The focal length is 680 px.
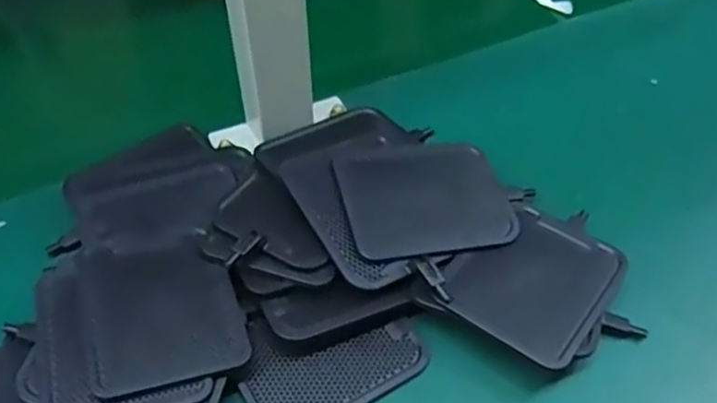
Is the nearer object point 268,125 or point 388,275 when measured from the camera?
point 388,275

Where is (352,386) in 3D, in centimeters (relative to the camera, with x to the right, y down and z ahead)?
(-0.3, 9.8, 36.2)

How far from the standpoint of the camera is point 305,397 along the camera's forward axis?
0.36 meters

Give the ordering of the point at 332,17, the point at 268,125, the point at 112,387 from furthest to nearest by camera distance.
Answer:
the point at 332,17 → the point at 268,125 → the point at 112,387

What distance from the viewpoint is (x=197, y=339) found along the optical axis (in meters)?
0.35

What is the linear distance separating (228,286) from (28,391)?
0.11 meters

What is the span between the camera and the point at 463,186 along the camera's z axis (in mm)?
423

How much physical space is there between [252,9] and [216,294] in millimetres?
160

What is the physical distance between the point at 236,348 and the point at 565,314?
17.5 cm

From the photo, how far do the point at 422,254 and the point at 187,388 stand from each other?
144 millimetres

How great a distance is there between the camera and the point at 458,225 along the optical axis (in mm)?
404

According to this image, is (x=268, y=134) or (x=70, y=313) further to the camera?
(x=268, y=134)

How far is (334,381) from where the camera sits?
0.36 metres

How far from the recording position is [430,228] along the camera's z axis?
39.9cm

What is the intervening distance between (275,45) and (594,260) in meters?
0.22

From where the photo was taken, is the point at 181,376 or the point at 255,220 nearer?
the point at 181,376

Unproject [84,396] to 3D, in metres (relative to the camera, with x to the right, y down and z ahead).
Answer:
(-0.132, 0.094, 0.324)

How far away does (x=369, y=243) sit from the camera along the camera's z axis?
0.38m

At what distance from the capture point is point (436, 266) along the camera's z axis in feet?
1.25

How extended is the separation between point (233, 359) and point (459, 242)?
0.467ft

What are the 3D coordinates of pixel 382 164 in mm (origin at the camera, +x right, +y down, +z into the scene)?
(15, -23, 426)

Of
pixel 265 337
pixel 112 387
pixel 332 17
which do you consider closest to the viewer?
pixel 112 387

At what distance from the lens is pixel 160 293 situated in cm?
36.9
